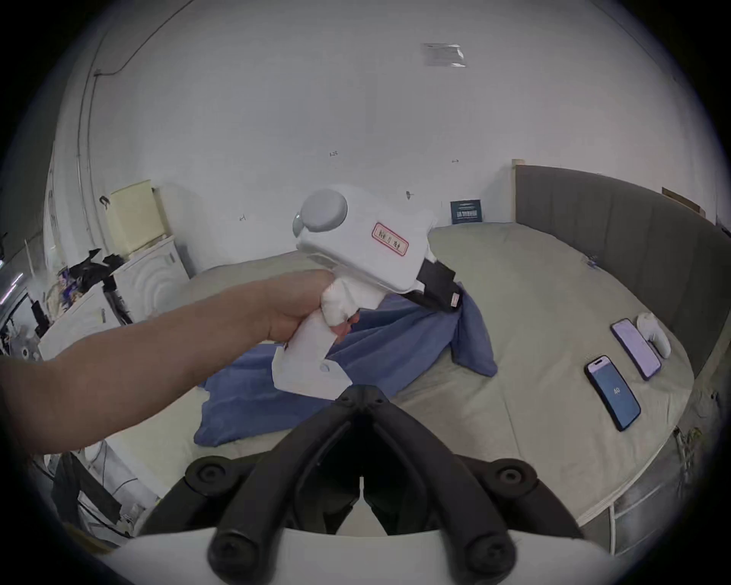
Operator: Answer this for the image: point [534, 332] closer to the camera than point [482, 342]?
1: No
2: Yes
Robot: 1
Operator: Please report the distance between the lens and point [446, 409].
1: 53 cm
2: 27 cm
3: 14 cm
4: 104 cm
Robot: 2
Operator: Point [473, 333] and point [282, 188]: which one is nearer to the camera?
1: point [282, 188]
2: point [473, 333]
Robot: 2
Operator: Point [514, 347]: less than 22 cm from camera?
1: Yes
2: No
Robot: 2
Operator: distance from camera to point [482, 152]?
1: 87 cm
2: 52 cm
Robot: 1
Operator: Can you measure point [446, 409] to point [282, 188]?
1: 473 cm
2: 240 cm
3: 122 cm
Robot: 3
